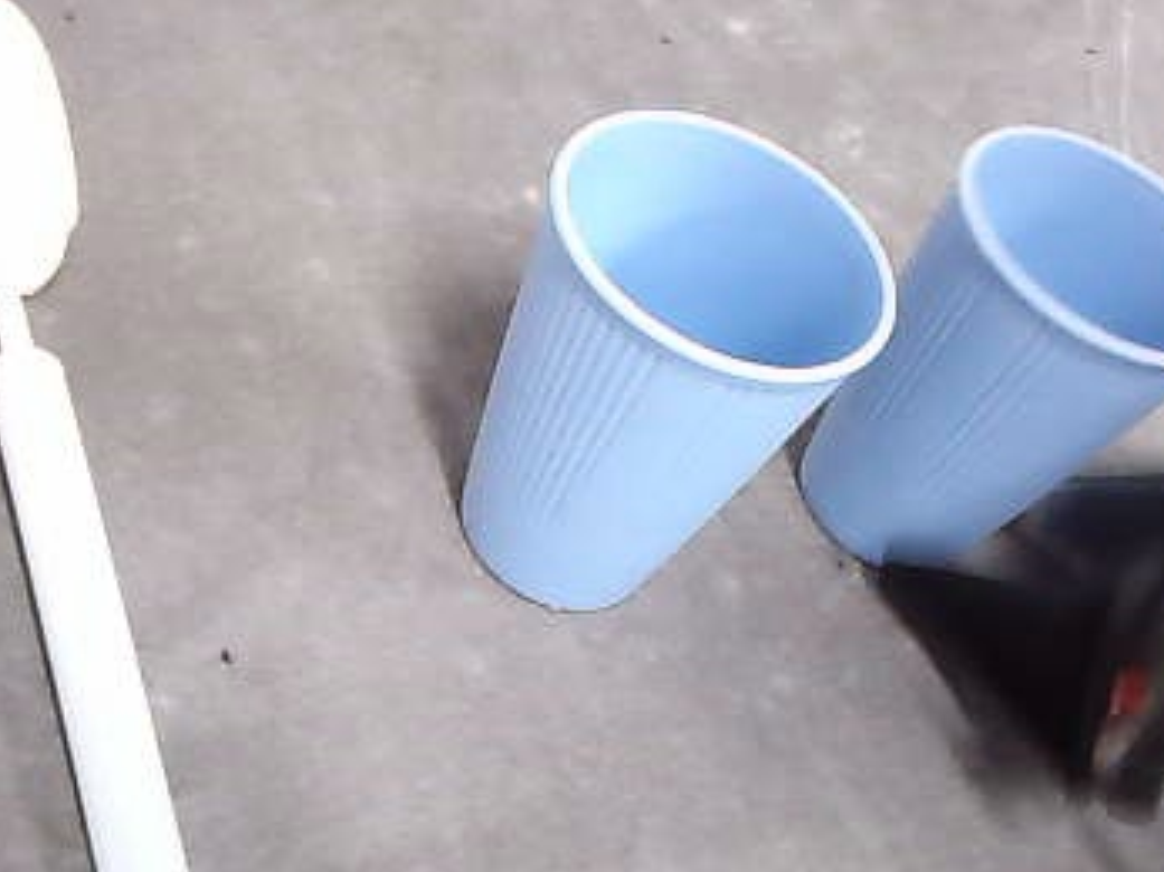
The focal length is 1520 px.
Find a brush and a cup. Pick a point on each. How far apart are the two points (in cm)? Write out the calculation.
Brush: at (58, 575), depth ≈ 34.6 cm
Cup: at (1021, 343), depth ≈ 37.0 cm
Difference across the image ≈ 23.4 cm
Depth difference = 37.0 - 34.6 = 2.4 cm
Straight-line distance = √(difference across the image² + depth difference²) = √(23.4² + 2.4²) = 23.5 cm
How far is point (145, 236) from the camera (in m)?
0.442
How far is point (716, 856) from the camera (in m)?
0.379
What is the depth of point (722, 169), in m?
0.366
